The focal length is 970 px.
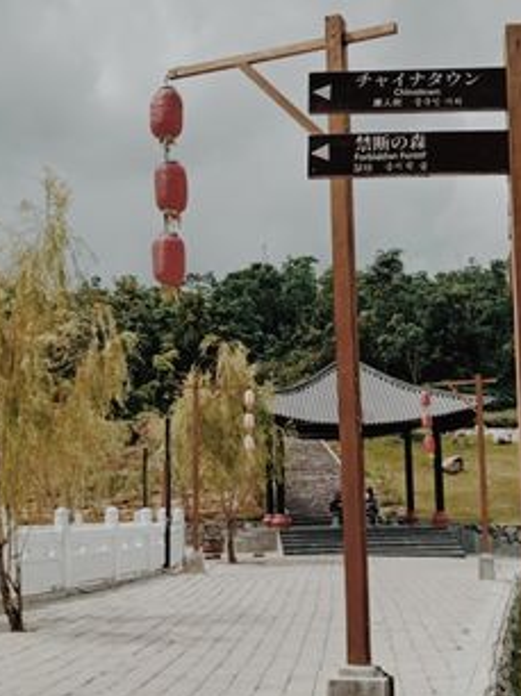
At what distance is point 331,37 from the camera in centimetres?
624

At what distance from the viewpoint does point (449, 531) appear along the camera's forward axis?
92.5 ft

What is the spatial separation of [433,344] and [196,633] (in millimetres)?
61591

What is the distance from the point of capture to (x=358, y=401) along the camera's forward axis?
6000mm

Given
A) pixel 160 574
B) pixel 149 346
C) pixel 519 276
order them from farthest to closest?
1. pixel 149 346
2. pixel 160 574
3. pixel 519 276

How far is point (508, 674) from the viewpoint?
989 cm

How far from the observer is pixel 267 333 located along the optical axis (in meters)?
79.0

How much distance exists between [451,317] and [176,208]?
6618 centimetres

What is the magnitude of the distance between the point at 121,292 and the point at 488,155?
5737cm

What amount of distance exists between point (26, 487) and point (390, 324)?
61.7 m

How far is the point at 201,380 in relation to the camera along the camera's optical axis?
85.2 ft

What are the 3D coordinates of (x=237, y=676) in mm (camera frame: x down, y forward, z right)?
(2956, 8895, -198)

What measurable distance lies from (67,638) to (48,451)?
7.50 feet

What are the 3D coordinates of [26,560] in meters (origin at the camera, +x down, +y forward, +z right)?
(3.39, 15.90, -3.74)

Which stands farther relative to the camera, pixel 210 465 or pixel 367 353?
pixel 367 353

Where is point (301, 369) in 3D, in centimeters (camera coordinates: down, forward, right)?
(149, 6865, 292)

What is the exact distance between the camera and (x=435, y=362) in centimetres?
7174

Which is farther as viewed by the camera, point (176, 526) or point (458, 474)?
point (458, 474)

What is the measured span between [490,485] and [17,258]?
3352 cm

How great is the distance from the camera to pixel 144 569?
71.5ft

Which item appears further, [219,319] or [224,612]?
[219,319]

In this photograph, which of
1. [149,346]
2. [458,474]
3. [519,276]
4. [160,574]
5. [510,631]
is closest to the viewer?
[519,276]

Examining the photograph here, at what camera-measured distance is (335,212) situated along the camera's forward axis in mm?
6089
